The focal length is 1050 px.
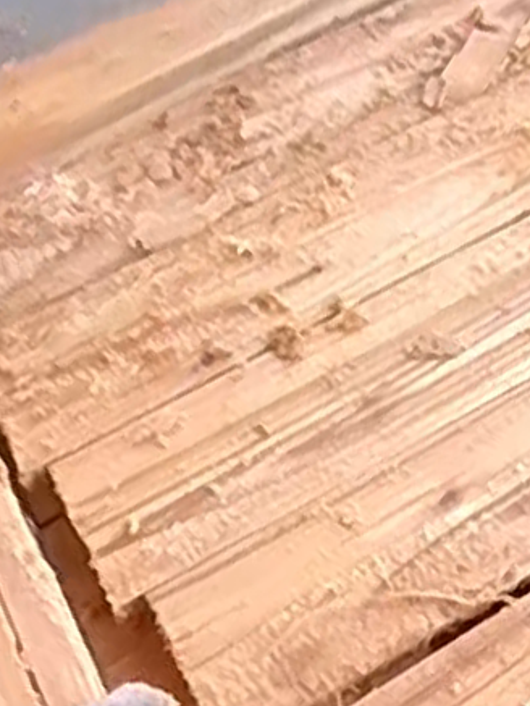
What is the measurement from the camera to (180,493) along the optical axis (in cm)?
43.7

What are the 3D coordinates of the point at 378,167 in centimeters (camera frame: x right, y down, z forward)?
(5.5, -8.8, 50.9)

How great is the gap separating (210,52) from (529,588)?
12.41 inches

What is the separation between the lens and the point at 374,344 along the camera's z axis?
46.3 centimetres

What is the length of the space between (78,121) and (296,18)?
4.96 inches

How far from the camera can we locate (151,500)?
0.436 meters

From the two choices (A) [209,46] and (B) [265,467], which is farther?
(A) [209,46]

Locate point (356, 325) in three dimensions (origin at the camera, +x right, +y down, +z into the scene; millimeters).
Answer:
(41, -12, 469)

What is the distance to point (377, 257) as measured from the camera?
48.4 cm

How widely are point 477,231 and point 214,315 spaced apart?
12.8 centimetres

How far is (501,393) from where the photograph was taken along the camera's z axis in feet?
1.465

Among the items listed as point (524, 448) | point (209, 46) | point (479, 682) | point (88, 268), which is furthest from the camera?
point (209, 46)

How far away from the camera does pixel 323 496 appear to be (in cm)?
42.9

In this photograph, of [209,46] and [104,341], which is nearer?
[104,341]

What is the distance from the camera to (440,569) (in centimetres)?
40.9

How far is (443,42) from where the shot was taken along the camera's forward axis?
0.540 m

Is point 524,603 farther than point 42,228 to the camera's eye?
No

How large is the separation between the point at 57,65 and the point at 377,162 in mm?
173

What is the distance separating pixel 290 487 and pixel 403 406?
0.199ft

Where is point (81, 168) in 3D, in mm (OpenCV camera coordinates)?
(-87, -87, 517)

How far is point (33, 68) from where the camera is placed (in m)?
0.557

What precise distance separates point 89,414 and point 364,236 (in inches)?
5.88

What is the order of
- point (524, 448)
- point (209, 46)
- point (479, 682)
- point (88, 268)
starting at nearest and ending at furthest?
point (479, 682), point (524, 448), point (88, 268), point (209, 46)
